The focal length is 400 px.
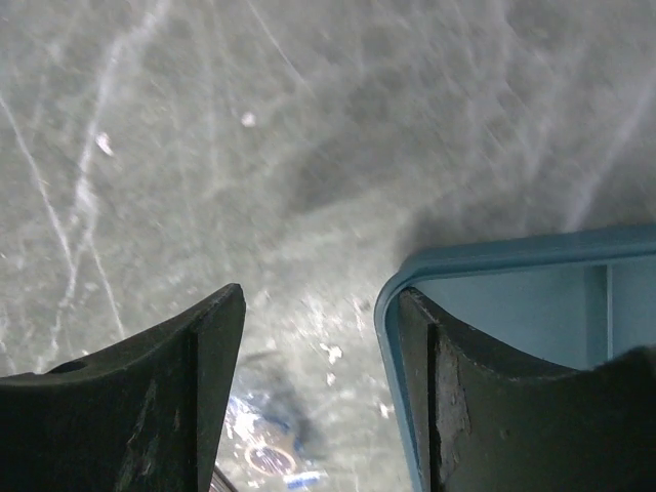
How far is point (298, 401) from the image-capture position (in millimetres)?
217

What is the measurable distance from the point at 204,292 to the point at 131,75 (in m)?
0.105

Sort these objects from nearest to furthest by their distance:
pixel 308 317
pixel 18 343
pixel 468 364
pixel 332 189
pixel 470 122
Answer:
pixel 468 364, pixel 470 122, pixel 332 189, pixel 308 317, pixel 18 343

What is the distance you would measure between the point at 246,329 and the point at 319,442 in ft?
0.259

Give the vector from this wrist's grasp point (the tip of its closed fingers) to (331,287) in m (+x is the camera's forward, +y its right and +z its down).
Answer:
(0.035, 0.001, 0.003)

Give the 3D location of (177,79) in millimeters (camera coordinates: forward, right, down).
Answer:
(165, -65, -68)

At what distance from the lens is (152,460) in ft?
0.239

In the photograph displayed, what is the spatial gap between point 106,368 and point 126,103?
14.2cm

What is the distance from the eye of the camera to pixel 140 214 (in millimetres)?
197

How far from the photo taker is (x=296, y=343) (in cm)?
20.3

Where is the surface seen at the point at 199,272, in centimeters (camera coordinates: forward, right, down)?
(20.1, -6.8, 1.5)

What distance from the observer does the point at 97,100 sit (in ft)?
0.588

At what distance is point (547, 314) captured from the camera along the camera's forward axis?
0.524 ft

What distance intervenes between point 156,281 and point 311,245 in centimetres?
9.2

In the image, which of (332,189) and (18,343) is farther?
(18,343)

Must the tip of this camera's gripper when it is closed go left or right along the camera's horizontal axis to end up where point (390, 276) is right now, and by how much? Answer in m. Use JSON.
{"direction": "right", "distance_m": 0.027}

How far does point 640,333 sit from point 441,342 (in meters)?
0.114

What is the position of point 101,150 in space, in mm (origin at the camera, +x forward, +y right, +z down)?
(189, -110, -44)

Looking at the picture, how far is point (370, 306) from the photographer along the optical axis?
0.599ft

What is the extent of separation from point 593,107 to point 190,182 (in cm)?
16.1

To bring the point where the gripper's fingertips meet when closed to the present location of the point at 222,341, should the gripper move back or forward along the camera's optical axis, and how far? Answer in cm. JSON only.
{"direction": "back", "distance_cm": 3.4}

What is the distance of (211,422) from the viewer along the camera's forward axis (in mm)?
105

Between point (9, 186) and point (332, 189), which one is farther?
point (9, 186)

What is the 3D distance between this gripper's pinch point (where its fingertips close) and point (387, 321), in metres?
0.035

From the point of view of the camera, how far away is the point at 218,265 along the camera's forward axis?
0.196m

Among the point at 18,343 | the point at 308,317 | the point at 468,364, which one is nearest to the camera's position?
the point at 468,364

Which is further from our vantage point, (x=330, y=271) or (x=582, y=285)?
(x=330, y=271)
